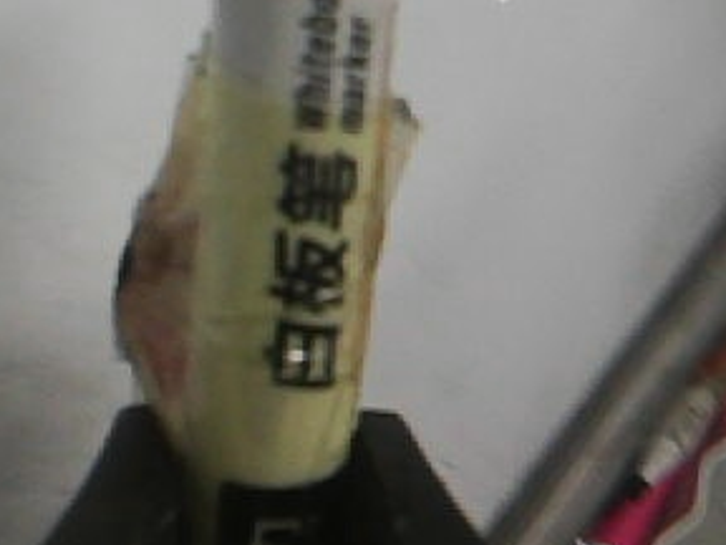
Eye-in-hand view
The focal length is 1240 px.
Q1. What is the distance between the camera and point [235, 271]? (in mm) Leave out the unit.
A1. 95

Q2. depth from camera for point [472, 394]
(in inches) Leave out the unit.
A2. 9

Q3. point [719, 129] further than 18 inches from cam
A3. no

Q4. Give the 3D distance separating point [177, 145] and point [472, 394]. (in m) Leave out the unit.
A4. 0.14

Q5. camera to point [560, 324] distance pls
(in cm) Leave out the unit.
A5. 25

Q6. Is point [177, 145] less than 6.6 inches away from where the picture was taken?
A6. yes

